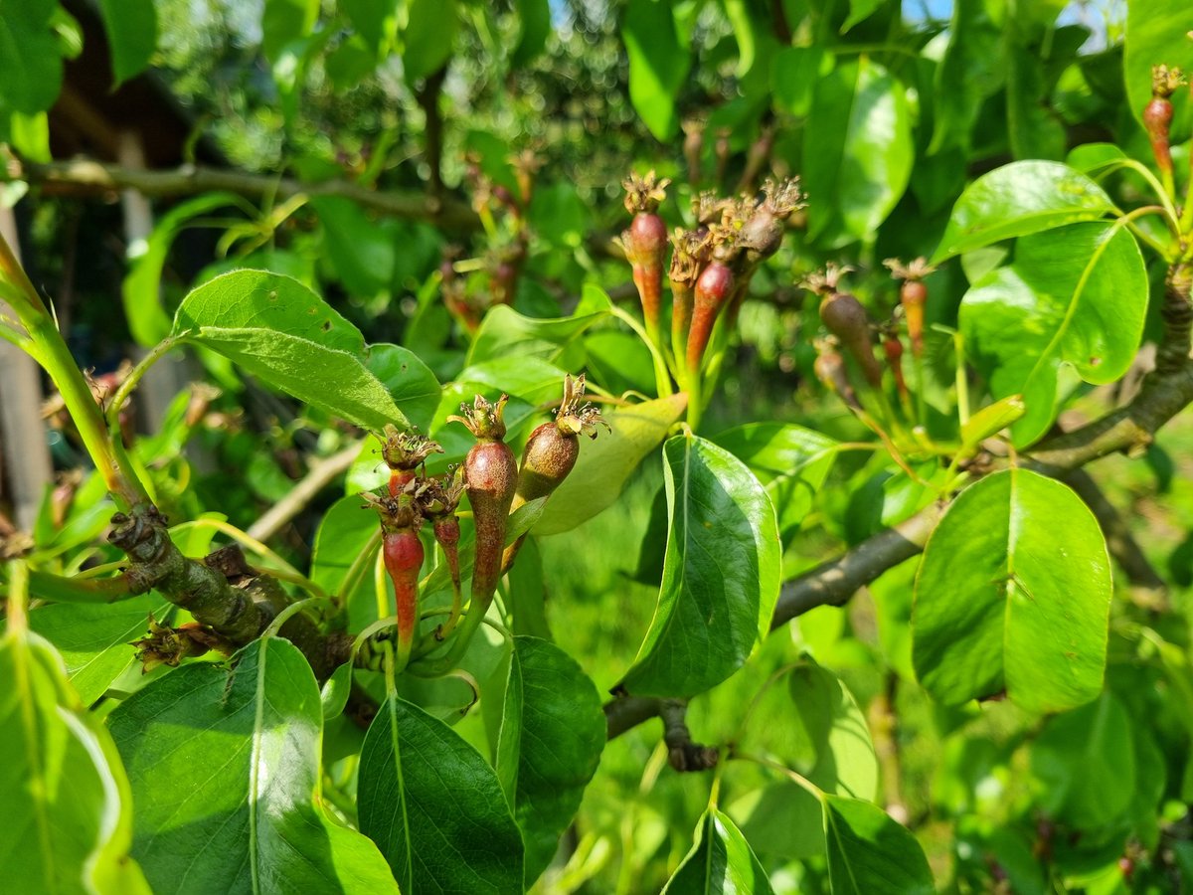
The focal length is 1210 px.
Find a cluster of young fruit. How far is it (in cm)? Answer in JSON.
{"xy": [487, 508], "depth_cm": 22.1}
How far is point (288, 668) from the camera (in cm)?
21.3
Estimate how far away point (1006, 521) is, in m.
0.268
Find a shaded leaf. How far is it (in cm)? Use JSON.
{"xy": [1014, 597], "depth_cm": 26.9}
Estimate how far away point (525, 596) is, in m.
0.273
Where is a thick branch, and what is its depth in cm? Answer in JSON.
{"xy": [245, 187], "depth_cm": 53.1}
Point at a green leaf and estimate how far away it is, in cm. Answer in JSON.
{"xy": [709, 572], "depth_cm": 25.1}
